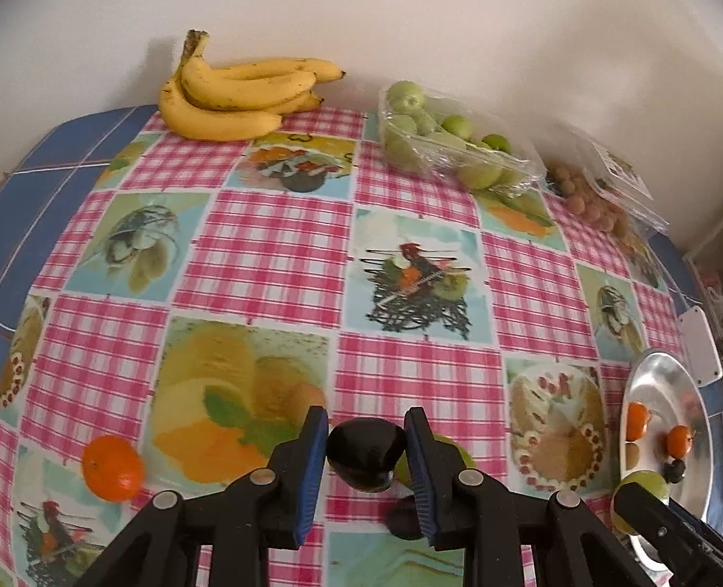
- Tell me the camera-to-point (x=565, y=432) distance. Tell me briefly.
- About 0.205 m.
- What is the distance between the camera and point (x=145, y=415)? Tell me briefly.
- Point (x=145, y=415) sits about 0.163 m away.
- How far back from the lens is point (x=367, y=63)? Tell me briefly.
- Approximately 0.340 m.
